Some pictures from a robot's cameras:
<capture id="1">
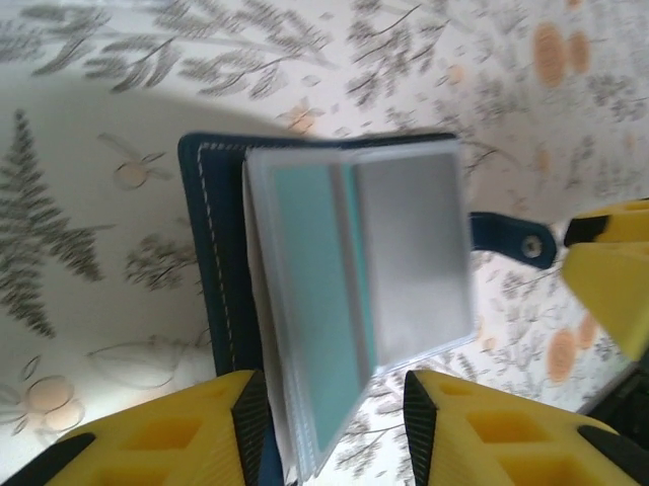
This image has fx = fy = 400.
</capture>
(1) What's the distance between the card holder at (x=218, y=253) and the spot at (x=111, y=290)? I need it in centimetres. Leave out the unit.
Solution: 3.8
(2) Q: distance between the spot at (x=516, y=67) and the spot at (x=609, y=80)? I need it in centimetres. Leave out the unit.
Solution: 12.6
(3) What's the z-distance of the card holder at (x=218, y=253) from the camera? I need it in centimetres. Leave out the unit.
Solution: 10.8
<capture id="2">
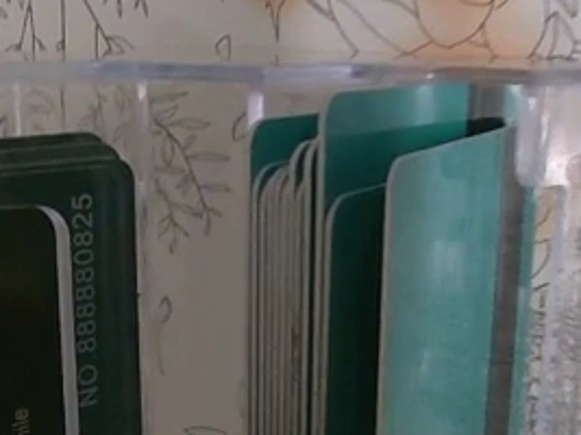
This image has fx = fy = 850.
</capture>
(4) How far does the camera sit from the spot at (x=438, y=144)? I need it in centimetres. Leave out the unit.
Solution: 9.8
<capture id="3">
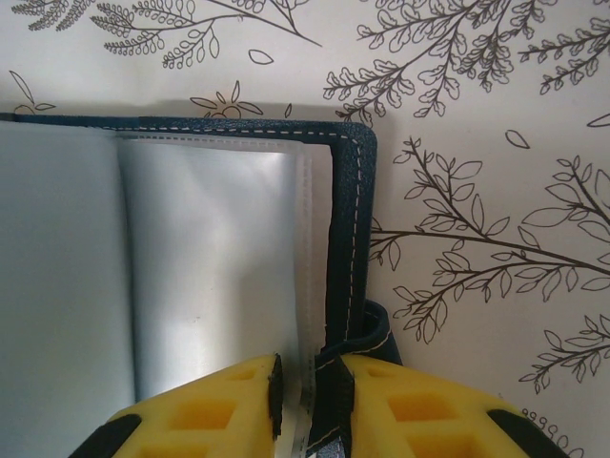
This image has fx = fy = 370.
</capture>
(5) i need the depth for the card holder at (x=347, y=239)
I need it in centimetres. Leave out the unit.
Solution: 8.3
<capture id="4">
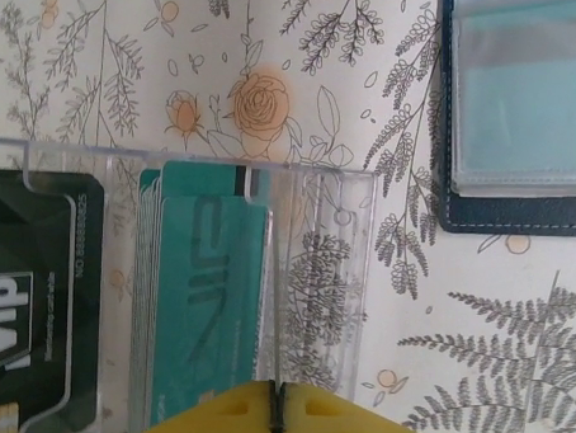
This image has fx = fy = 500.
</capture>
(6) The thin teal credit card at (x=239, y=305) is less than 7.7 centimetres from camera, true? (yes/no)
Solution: No.
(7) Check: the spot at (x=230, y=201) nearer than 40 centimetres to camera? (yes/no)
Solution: Yes.
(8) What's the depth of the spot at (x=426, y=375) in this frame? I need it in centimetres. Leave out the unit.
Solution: 19.4
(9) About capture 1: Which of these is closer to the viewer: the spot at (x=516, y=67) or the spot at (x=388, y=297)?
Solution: spot at (x=388, y=297)
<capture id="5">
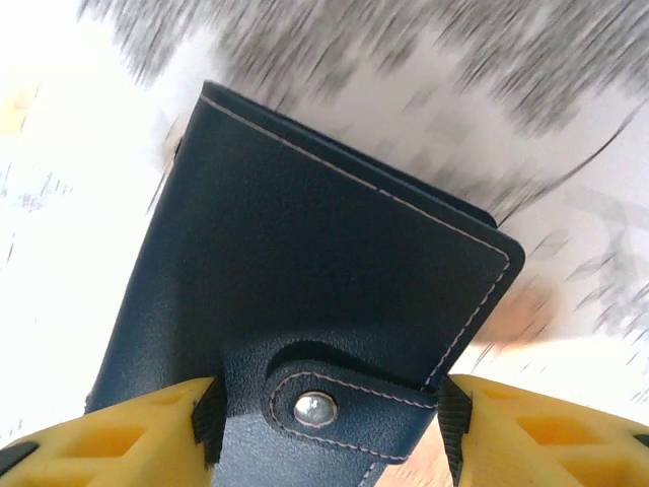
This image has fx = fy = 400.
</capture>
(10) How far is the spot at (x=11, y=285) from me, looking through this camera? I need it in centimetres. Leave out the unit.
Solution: 11.0
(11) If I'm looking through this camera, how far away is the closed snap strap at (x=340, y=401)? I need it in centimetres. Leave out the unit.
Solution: 8.8
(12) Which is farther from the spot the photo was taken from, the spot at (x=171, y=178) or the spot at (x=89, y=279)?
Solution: spot at (x=89, y=279)
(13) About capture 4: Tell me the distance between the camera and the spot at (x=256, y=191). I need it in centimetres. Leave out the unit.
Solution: 17.9
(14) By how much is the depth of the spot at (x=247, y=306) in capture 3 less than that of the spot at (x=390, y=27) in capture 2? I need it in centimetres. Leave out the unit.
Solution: 7.0
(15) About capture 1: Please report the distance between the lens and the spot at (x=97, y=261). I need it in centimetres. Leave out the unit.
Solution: 11.5
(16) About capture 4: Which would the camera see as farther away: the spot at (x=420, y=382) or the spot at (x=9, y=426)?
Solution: spot at (x=420, y=382)
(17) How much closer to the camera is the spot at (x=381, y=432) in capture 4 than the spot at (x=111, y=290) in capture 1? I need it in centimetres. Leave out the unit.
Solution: 4.7
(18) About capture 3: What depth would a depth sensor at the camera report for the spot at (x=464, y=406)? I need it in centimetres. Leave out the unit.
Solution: 6.4
